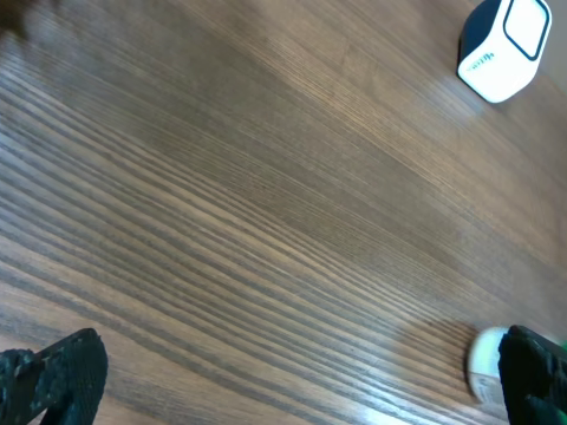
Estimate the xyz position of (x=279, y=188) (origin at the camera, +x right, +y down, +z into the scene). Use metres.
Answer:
(-0.003, -0.018, 0.286)

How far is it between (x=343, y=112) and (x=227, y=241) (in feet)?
0.56

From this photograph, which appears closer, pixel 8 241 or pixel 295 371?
pixel 8 241

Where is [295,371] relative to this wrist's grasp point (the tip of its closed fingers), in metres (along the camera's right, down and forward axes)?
(0.004, 0.069, 0.153)

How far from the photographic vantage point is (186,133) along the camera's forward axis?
0.26m

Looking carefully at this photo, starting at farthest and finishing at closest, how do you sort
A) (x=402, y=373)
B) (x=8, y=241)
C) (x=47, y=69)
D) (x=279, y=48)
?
(x=279, y=48) > (x=402, y=373) > (x=47, y=69) > (x=8, y=241)

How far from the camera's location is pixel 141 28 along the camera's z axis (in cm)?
27.1

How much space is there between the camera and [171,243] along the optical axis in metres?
0.23

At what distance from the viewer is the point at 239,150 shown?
0.915 feet

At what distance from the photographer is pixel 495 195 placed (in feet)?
1.43

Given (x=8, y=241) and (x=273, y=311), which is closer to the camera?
(x=8, y=241)

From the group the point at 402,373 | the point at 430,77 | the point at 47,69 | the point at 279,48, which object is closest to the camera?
the point at 47,69

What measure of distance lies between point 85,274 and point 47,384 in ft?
0.50

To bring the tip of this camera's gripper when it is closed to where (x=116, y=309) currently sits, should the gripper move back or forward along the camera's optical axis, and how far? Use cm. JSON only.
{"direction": "forward", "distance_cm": 11.4}

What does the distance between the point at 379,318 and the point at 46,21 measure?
30.1 cm

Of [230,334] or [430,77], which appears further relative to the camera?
[430,77]

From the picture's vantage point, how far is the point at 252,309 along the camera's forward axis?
0.25 meters

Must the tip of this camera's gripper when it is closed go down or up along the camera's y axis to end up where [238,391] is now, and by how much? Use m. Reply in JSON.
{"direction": "down", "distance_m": 0.071}

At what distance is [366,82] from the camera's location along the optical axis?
1.246 ft

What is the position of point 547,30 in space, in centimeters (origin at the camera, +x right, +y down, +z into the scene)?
(34.0, -23.5, 47.0)

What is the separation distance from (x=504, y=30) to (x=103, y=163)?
46.5 cm

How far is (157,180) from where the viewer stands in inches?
9.55

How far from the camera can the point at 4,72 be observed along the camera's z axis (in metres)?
0.22

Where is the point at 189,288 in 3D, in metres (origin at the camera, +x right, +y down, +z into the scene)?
(-0.056, 0.045, 0.232)

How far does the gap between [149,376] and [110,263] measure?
0.210ft

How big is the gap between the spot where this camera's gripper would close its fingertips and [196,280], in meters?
0.15

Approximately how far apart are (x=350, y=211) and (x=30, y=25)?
0.808 feet
